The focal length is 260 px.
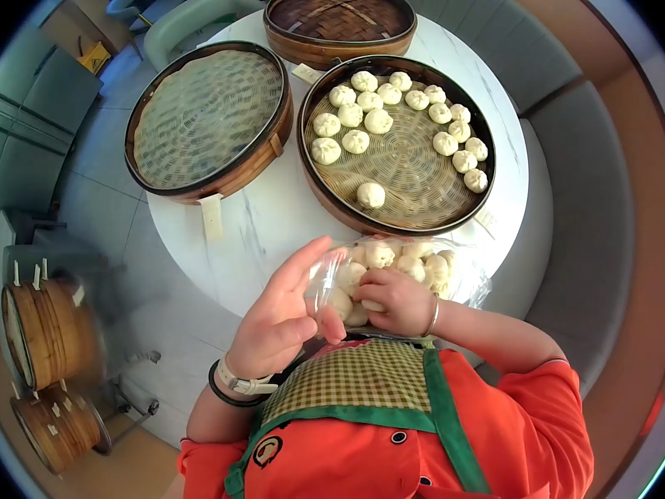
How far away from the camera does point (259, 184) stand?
523mm

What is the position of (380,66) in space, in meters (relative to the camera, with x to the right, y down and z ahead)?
(0.108, -0.419, 0.466)

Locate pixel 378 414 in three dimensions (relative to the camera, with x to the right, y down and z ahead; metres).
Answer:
(0.036, 0.130, 0.168)

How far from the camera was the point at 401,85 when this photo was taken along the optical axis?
0.456 m

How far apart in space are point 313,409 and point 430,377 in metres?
0.117

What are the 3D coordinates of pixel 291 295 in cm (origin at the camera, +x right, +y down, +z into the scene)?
(-3.6, 3.9, 21.6)

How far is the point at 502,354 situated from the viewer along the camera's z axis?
0.862 ft

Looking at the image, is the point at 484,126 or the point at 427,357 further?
the point at 484,126

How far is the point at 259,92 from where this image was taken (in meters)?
0.468

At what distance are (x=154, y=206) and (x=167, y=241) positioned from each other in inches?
3.94

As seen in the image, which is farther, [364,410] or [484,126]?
[484,126]

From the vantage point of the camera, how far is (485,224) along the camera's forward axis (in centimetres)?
47.4

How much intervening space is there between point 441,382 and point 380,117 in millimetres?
449

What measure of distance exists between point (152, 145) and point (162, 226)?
19.9cm

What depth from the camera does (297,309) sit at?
0.225m

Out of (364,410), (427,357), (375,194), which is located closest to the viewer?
(364,410)

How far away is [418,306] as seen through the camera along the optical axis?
0.993 feet

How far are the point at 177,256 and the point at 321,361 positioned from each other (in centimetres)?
44.1

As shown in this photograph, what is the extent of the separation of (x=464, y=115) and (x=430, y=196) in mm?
219

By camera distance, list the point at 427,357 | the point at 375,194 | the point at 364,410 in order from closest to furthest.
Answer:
the point at 364,410, the point at 427,357, the point at 375,194

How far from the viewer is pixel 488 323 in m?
0.286

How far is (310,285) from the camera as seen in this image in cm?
23.3

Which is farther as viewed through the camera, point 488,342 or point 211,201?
point 211,201
